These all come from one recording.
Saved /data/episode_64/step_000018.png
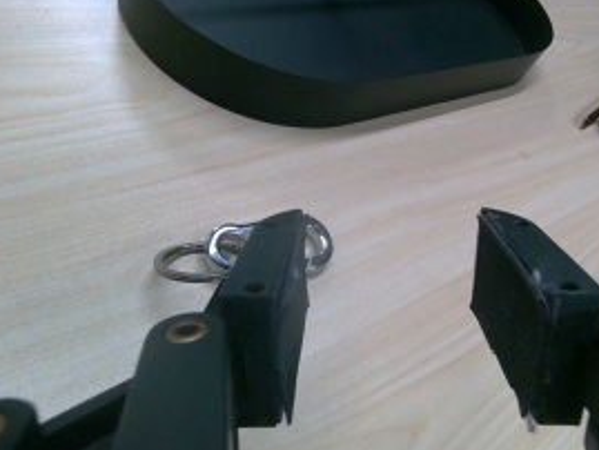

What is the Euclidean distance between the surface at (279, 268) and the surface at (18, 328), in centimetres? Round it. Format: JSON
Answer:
{"result_cm": 10}
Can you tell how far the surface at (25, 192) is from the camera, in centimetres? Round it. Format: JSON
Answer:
{"result_cm": 16}
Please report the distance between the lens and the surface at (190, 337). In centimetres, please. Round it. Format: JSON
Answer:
{"result_cm": 7}
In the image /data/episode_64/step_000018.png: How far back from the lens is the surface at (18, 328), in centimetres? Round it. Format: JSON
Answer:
{"result_cm": 14}
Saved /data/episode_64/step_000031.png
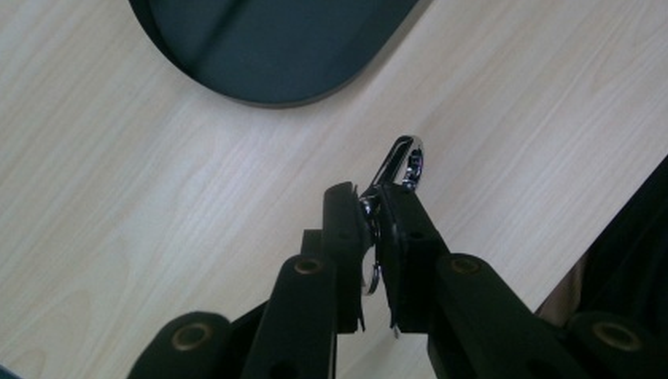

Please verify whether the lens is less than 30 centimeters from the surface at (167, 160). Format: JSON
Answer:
{"result": true}
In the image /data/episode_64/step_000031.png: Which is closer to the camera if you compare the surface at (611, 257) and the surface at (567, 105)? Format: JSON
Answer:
{"result": "surface at (567, 105)"}
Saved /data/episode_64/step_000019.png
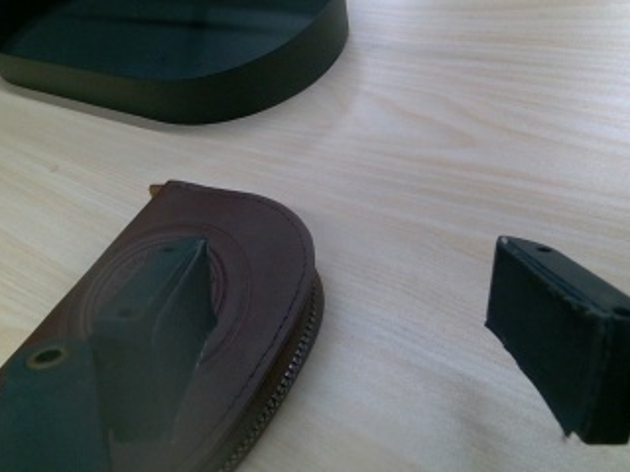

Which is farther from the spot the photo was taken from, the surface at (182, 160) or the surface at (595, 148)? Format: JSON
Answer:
{"result": "surface at (182, 160)"}
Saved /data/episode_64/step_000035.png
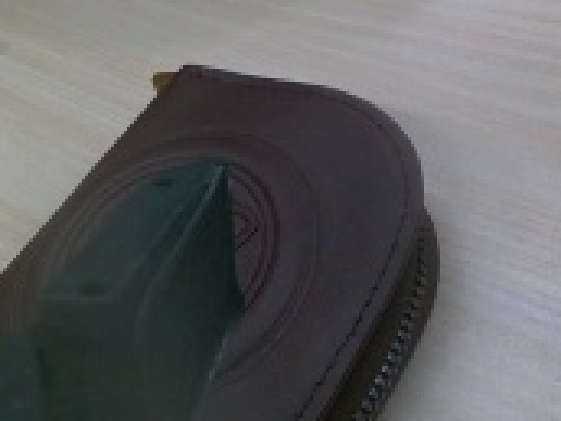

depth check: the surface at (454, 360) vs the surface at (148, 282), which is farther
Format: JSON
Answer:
{"result": "surface at (454, 360)"}
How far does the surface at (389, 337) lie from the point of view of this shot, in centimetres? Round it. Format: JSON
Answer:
{"result_cm": 14}
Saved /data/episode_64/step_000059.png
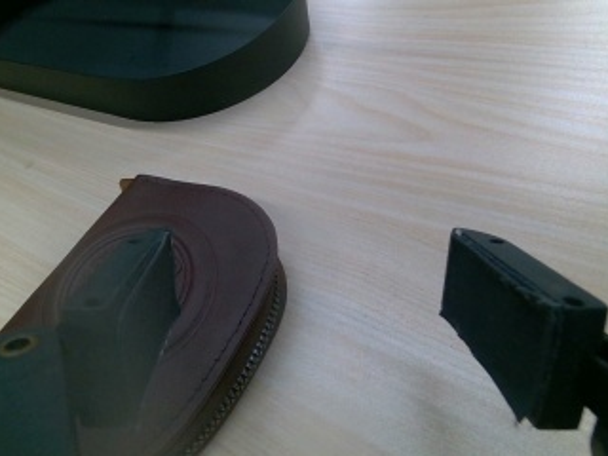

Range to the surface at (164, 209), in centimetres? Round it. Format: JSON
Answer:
{"result_cm": 16}
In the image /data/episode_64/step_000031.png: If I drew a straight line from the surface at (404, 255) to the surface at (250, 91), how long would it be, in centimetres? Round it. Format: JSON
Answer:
{"result_cm": 17}
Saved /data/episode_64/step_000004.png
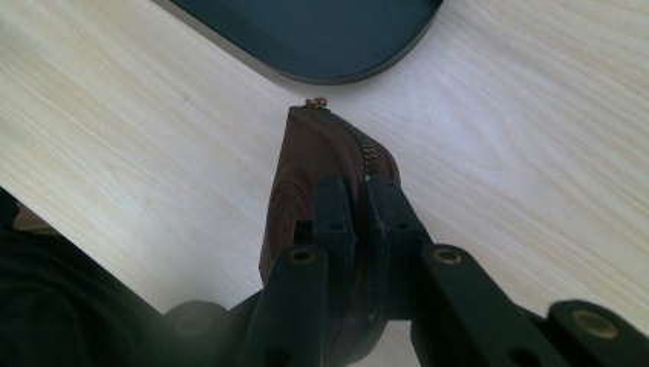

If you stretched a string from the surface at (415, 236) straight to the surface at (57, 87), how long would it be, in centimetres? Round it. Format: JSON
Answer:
{"result_cm": 30}
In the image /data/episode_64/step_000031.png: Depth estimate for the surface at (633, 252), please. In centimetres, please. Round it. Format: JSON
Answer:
{"result_cm": 29}
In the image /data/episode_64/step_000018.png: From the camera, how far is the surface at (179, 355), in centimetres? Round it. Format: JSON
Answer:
{"result_cm": 7}
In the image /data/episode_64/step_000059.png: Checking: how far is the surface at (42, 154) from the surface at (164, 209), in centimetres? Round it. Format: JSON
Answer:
{"result_cm": 13}
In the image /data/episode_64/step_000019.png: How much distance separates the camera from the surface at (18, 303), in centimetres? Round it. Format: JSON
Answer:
{"result_cm": 19}
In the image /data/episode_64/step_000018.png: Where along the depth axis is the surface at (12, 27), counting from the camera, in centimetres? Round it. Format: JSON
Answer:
{"result_cm": 20}
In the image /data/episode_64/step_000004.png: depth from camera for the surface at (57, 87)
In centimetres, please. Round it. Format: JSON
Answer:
{"result_cm": 25}
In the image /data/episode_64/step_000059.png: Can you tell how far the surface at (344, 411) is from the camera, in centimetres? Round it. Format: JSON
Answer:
{"result_cm": 14}
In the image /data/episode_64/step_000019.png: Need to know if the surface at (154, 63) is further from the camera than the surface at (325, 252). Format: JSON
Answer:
{"result": true}
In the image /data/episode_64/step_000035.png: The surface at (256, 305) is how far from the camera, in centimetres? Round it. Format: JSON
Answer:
{"result_cm": 14}
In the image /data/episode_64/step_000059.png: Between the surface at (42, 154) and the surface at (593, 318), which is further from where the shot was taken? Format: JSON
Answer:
{"result": "surface at (42, 154)"}
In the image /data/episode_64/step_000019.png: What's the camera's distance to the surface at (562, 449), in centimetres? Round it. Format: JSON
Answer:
{"result_cm": 12}
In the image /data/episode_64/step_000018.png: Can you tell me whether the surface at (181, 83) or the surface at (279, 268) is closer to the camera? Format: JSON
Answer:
{"result": "surface at (279, 268)"}
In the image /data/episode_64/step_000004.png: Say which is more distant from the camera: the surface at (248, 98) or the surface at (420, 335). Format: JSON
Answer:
{"result": "surface at (248, 98)"}
